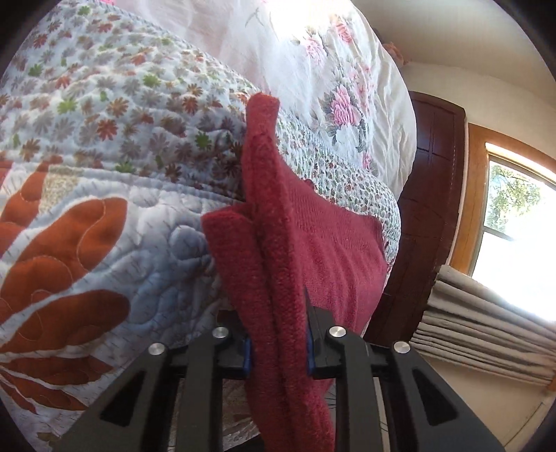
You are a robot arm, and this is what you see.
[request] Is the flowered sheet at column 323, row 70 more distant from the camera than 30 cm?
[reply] Yes
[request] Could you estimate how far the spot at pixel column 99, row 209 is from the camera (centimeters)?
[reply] 7.6 cm
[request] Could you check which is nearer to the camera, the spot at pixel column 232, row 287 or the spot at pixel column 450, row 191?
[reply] The spot at pixel column 232, row 287
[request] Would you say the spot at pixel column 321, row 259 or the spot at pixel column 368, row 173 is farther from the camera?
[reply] The spot at pixel column 368, row 173
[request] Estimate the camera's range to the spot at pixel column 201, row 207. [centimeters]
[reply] 12.8 cm
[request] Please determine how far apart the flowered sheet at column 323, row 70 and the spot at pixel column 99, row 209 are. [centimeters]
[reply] 58.4 cm
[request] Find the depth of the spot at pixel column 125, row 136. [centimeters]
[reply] 8.9 cm
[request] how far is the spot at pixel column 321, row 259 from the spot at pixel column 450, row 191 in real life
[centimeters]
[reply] 120.7 cm
